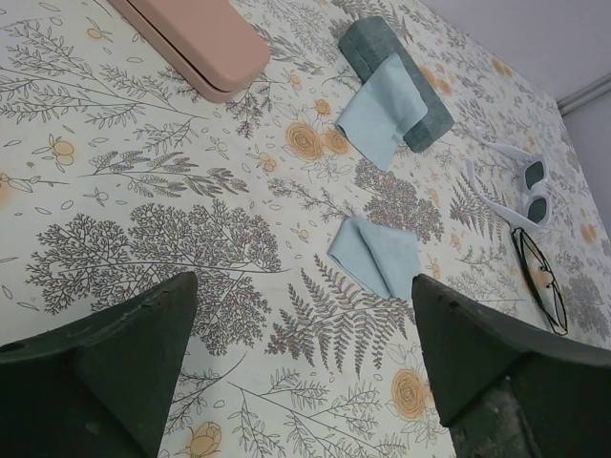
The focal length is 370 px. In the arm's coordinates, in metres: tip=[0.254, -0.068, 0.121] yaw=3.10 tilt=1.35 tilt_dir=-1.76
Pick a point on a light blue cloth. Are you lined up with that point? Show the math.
Light blue cloth: at (387, 107)
Spot straight below the gripper: (205, 326)
Gap right in the image ≈ 0.173 m
Gap up in the image ≈ 0.264 m
Image right, in the arm's axes = (cos(yaw), sin(yaw)) = (cos(3.10), sin(3.10)) = (-0.999, 0.042)
Image up, in the arm's axes = (-sin(yaw), cos(yaw)) = (-0.042, -0.999)
Move = gap right * image right + gap up * image up = 0.173 * (-0.999, 0.042) + 0.264 * (-0.042, -0.999) = (-0.184, -0.256) m
New position = tip + move = (0.254, -0.068) + (-0.184, -0.256) = (0.070, -0.324) m
Distance to move = sqrt((-0.184)^2 + (-0.256)^2) = 0.315 m
Lined up (within 0.02 m)? 0.315 >= 0.02, so no
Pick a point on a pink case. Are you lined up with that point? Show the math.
Pink case: at (200, 35)
Spot straight below the gripper: (205, 326)
Gap right in the image ≈ -0.043 m
Gap up in the image ≈ 0.204 m
Image right, in the arm's axes = (cos(yaw), sin(yaw)) = (cos(3.10), sin(3.10)) = (-0.999, 0.042)
Image up, in the arm's axes = (-sin(yaw), cos(yaw)) = (-0.042, -0.999)
Move = gap right * image right + gap up * image up = -0.043 * (-0.999, 0.042) + 0.204 * (-0.042, -0.999) = (0.034, -0.206) m
New position = tip + move = (0.254, -0.068) + (0.034, -0.206) = (0.288, -0.274) m
Distance to move = sqrt(0.034^2 + (-0.206)^2) = 0.209 m
Lined up (within 0.02 m)? 0.209 >= 0.02, so no
